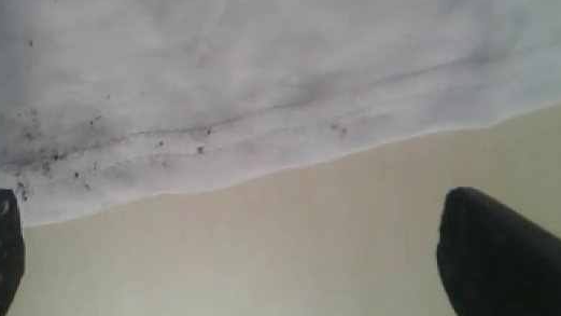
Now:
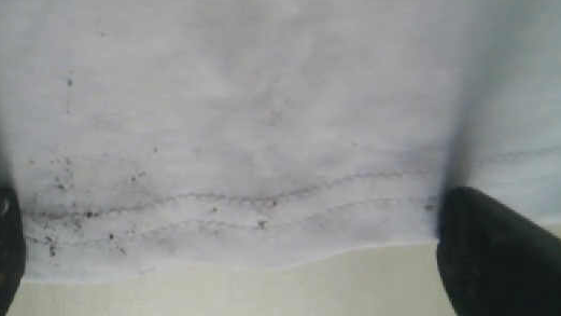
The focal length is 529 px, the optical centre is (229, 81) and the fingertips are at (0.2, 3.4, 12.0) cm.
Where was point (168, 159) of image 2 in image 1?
[119, 103]
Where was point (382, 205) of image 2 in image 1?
[298, 130]
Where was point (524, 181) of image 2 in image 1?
[407, 99]
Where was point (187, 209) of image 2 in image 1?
[138, 146]
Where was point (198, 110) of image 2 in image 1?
[140, 60]
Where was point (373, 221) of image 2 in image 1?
[292, 144]
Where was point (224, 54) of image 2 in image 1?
[157, 12]
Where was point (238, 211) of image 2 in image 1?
[180, 142]
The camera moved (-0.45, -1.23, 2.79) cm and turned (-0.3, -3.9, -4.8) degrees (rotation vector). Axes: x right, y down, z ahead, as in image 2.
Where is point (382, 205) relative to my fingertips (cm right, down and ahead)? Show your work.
Same point in image 1: (298, 130)
Lens distortion: small
Without the rotation = (298, 130) rotated by (0.3, 3.9, 4.8) degrees = (331, 135)
Shift in y = 135 - 205 = -70 px
Pixels from centre = 135 - 81 = 54 px
Depth = (focal length * move down - pixels from centre * move ahead) / shift = (529 * (-1.23) - 54 * 2.79) / (-70) = (-650.67 - 150.66) / (-70) = -801.33 / (-70) = 11.4 cm
Right of the camera = (x - centre x) * depth / focal length = (382 - 229) * 11.4 / 529 = 3.3 cm
Down from the camera = (y - centre y) * depth / focal length = (205 - 81) * 11.4 / 529 = 2.7 cm
From the fingertips = (right, down, depth) - fingertips = (3.3, 2.7, 11.4) - (0.2, 3.4, 12.0) = (3.1, -0.7, -0.6) cm
Between the fingers? maybe
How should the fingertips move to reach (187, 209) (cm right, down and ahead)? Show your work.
Same point in image 1: (138, 146)
Lens distortion: small
Without the rotation = (138, 146) rotated by (0.3, 3.9, 4.8) degrees = (170, 136)
Shift in y = 136 - 209 = -73 px
Pixels from centre = 136 - 81 = 55 px
Depth = (focal length * move down - pixels from centre * move ahead) / shift = (529 * (-1.23) - 55 * 2.79) / (-73) = (-650.67 - 153.45) / (-73) = -804.12 / (-73) = 11.0 cm
Right of the camera = (x - centre x) * depth / focal length = (187 - 229) * 11.0 / 529 = -0.9 cm
Down from the camera = (y - centre y) * depth / focal length = (209 - 81) * 11.0 / 529 = 2.7 cm
From the fingertips = (right, down, depth) - fingertips = (-0.9, 2.7, 11.0) - (0.2, 3.4, 12.0) = (-1.1, -0.7, -1.0) cm
Between the fingers? maybe
